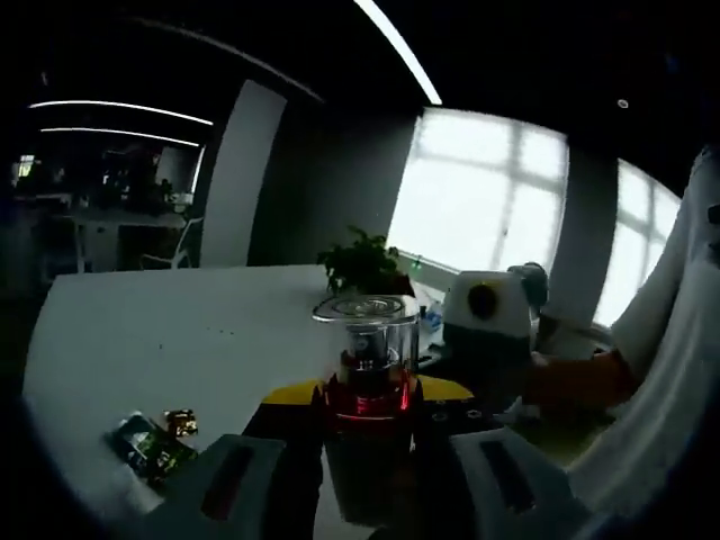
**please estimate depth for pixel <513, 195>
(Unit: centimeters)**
The depth is 197.9 centimeters.

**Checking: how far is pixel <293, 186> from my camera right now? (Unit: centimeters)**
Roughly 328.6 centimeters.

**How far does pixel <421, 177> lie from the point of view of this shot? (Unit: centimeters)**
Approximately 246.0 centimeters.

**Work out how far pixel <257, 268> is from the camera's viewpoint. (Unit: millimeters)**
It's about 1267 millimeters away.

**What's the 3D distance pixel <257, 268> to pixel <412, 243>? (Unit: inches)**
Around 68.8 inches.

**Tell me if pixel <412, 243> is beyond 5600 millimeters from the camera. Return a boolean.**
False

